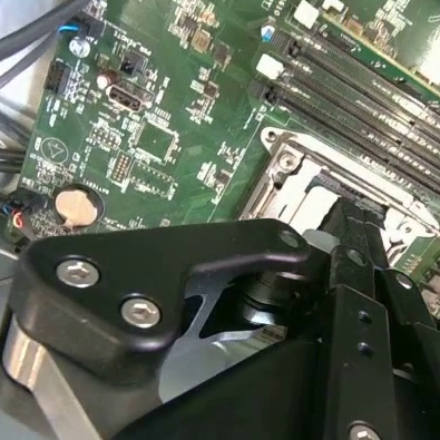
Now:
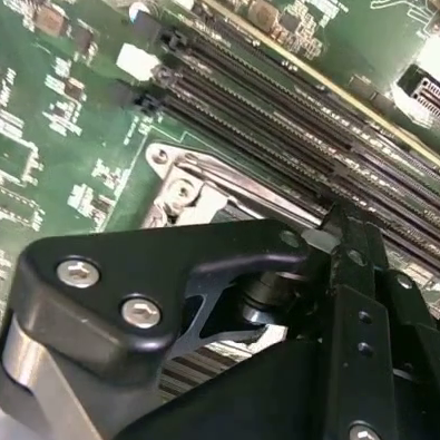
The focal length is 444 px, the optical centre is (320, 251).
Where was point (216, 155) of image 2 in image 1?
[312, 134]
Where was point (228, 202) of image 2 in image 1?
[321, 170]
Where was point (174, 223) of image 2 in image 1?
[278, 188]
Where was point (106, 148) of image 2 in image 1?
[229, 133]
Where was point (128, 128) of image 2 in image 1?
[248, 117]
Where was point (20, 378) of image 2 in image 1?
on the gripper
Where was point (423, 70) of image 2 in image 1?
out of view
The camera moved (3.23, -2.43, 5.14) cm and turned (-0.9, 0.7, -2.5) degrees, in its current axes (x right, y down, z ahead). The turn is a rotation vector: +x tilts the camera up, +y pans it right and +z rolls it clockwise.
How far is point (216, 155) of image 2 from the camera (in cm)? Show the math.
Match in image 1: (312, 134)
Lens distortion: small
Corrected for the turn = (312, 134) rotated by (0.9, -0.7, 2.5) degrees = (312, 126)
Shift in x = 312 − 216 = 96 px
Pixels from centre = 312 − 320 = -8 px
Depth = (focal length × move right − pixels from centre × move ahead) ÷ shift = (444 × 3.23 − (-8) × 5.14) ÷ 96 = (1434.12 − (-41.12)) ÷ 96 = 1475.24 ÷ 96 = 15.4 cm
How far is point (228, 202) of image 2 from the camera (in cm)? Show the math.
Match in image 1: (321, 170)
Lens distortion: small
Corrected for the turn = (321, 170) rotated by (0.9, -0.7, 2.5) degrees = (319, 163)
Shift in x = 319 − 228 = 91 px
Pixels from centre = 319 − 320 = -1 px
Depth = (focal length × move right − pixels from centre × move ahead) ÷ shift = (444 × 3.23 − (-1) × 5.14) ÷ 91 = (1434.12 − (-5.14)) ÷ 91 = 1439.26 ÷ 91 = 15.8 cm
